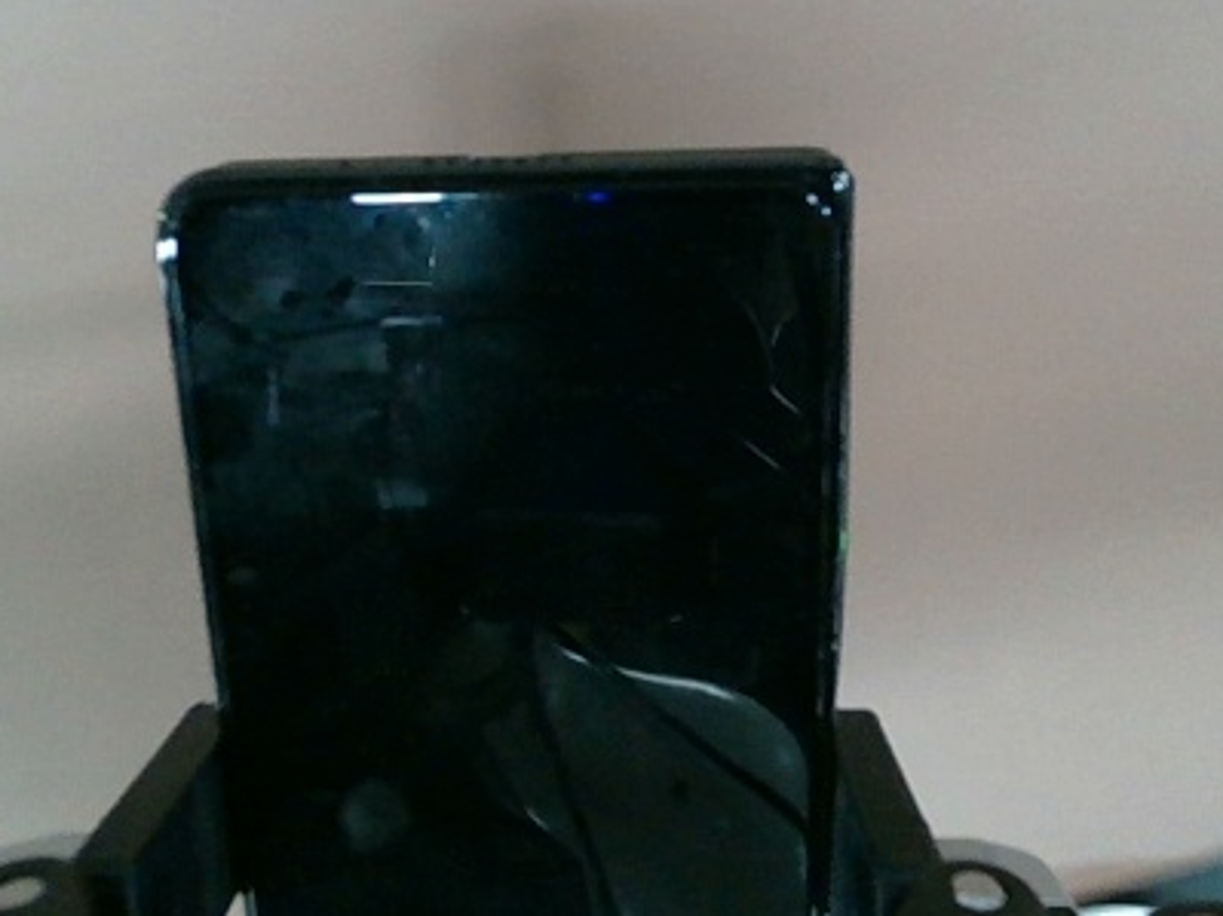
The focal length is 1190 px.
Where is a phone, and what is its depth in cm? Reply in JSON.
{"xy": [513, 405], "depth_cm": 12.4}
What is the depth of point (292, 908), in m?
0.140
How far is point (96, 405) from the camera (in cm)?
27.6
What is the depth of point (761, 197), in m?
0.117
